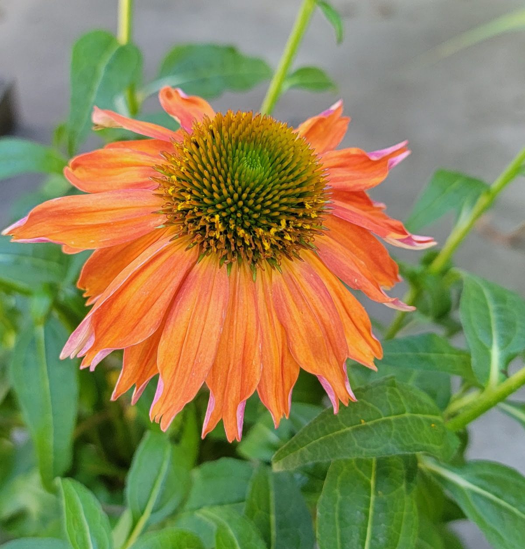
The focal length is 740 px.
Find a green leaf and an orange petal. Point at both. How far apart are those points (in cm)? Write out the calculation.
Green leaf: pixel (371, 429), depth ≈ 13.4 cm
Orange petal: pixel (235, 357), depth ≈ 13.7 cm
Difference in the image plane ≈ 2.8 cm
Depth difference = 13.7 − 13.4 = 0.3 cm
Distance = √(difference in the image plane² + depth difference²) = √(2.8² + 0.3²) = 2.8 cm
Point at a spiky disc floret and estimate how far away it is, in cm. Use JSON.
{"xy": [244, 188], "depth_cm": 15.3}
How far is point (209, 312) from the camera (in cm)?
13.9
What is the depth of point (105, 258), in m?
0.14
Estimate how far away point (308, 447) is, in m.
0.13
